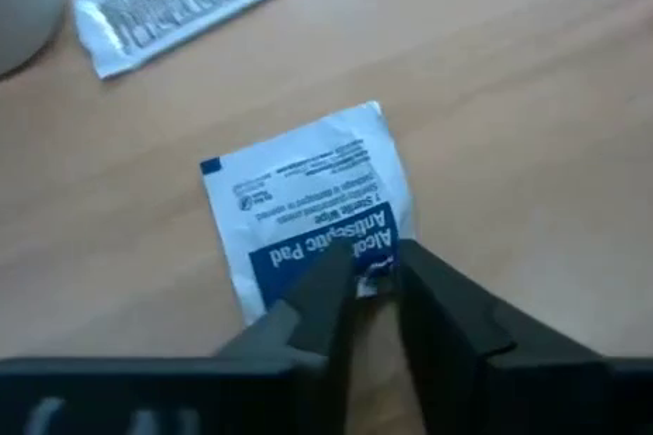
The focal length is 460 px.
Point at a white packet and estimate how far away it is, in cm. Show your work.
Location: (308, 189)
Endpoints: (223, 240), (407, 188)
Apparent size = sqrt((407 - 223)^2 + (240 - 188)^2) = 191 px
Real size ≈ 3.9 cm
Depth = focal length * real size / apparent size = 460 * 3.9 / 191 = 9.4 cm
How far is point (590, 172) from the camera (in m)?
0.10
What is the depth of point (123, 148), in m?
0.10
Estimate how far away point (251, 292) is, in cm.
8.8
